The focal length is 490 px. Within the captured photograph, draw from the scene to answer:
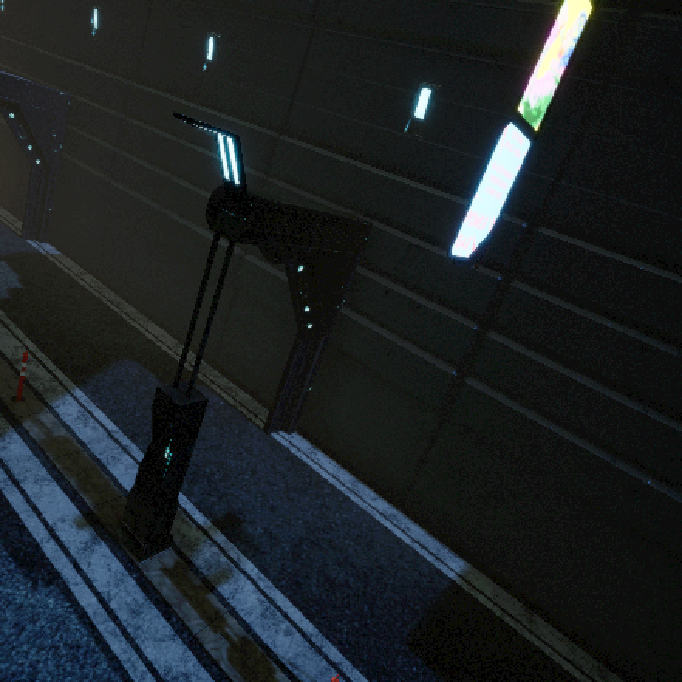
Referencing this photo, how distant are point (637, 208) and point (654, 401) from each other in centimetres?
288

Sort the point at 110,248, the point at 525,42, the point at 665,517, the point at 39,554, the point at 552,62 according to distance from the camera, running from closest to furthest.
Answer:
the point at 39,554 < the point at 552,62 < the point at 665,517 < the point at 525,42 < the point at 110,248

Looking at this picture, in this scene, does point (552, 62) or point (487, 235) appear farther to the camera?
point (487, 235)

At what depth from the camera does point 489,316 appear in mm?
8895

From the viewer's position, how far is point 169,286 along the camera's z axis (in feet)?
45.0

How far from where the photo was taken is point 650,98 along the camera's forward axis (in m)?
7.30

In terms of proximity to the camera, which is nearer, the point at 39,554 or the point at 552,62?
the point at 39,554

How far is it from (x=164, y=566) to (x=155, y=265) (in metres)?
9.41

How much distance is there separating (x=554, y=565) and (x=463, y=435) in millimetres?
2564

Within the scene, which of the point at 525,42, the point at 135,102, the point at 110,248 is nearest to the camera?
the point at 525,42

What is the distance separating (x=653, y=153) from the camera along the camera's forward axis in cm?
733

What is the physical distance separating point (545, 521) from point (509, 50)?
25.9 feet

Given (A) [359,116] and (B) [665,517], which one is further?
(A) [359,116]

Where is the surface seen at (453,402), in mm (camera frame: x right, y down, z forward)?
(2048, 1127, 9129)

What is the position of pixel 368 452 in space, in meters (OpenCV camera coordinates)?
(0.57, 2.34, 10.46)

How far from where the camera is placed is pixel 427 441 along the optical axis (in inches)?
381

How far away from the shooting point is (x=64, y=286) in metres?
14.1

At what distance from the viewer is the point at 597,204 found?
7776mm

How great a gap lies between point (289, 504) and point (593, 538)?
5063 mm

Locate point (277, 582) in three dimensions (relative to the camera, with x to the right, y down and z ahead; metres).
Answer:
(-0.94, 3.53, 7.25)

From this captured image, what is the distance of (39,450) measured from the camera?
312 inches

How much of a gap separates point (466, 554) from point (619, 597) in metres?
2.49

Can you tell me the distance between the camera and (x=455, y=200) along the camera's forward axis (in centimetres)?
881
